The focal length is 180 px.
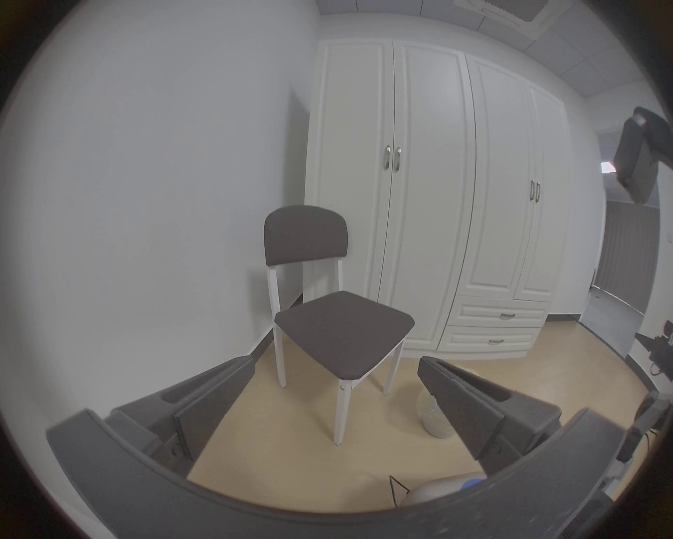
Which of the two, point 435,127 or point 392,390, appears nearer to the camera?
point 435,127

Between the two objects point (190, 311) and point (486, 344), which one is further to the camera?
point (486, 344)

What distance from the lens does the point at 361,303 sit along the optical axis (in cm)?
71.9

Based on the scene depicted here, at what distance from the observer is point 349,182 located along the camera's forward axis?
0.77 metres

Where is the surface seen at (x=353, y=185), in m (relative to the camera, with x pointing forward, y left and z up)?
(0.771, -0.078, 0.382)

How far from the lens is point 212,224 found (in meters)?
0.55

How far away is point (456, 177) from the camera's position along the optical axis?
0.68 m

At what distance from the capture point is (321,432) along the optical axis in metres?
0.56

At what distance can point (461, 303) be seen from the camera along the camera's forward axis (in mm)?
833

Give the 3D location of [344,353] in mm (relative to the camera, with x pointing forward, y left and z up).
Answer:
(439, -20, -213)

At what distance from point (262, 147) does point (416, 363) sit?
1422mm

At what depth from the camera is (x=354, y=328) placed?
54.9 cm

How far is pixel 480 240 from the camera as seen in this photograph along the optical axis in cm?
73.0

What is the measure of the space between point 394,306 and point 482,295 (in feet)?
1.60

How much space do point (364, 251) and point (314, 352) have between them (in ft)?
1.76

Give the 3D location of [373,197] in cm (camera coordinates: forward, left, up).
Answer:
(77.3, -16.5, 32.5)

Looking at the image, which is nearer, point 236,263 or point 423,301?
point 236,263

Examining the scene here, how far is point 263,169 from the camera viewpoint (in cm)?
78.6

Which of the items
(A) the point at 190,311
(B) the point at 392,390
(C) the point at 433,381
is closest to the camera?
(C) the point at 433,381

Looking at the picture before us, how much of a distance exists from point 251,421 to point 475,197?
54.32 inches

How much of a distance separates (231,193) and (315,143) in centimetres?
44.4

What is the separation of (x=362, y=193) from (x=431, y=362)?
80.1cm

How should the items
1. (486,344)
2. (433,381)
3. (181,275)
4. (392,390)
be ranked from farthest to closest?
(486,344)
(392,390)
(181,275)
(433,381)
